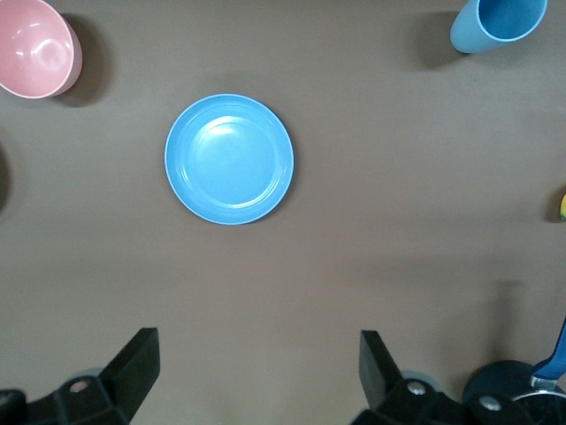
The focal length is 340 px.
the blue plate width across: 20 cm
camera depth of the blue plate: 54 cm
